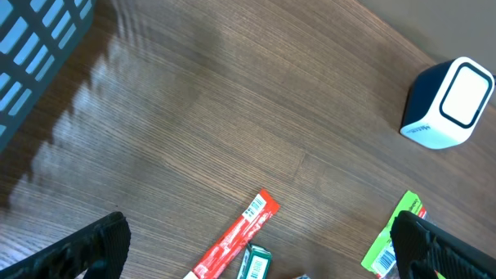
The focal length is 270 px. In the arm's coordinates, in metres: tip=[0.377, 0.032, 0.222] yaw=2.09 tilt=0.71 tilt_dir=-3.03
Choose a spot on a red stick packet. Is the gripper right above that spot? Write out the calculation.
Red stick packet: at (264, 206)
Going straight down, the gripper lands at: (196, 195)
Offset right in the image ≈ 0.084 m
Offset up in the image ≈ -0.015 m
Image right, in the arm's axes = (cos(yaw), sin(yaw)) = (cos(2.09), sin(2.09)) = (-0.496, 0.868)
Image up, in the arm's axes = (-sin(yaw), cos(yaw)) = (-0.868, -0.496)
Move = offset right × image right + offset up × image up = 0.084 × (-0.496, 0.868) + (-0.015) × (-0.868, -0.496) = (-0.029, 0.080) m
Target = tip + move = (0.377, 0.032) + (-0.029, 0.080) = (0.348, 0.112) m
Distance to move = √((-0.029)² + 0.080²) = 0.085 m
Lined up (within 0.02 m)? 0.085 ≥ 0.02, so no
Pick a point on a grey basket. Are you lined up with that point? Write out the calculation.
Grey basket: at (46, 10)
Going straight down, the gripper lands at: (196, 195)
Offset right in the image ≈ -0.130 m
Offset up in the image ≈ 0.142 m
Image right, in the arm's axes = (cos(yaw), sin(yaw)) = (cos(2.09), sin(2.09)) = (-0.496, 0.868)
Image up, in the arm's axes = (-sin(yaw), cos(yaw)) = (-0.868, -0.496)
Move = offset right × image right + offset up × image up = -0.130 × (-0.496, 0.868) + 0.142 × (-0.868, -0.496) = (-0.059, -0.183) m
Target = tip + move = (0.377, 0.032) + (-0.059, -0.183) = (0.318, -0.151) m
Distance to move = √((-0.059)² + (-0.183)²) = 0.192 m
Lined up (within 0.02 m)? 0.192 ≥ 0.02, so no
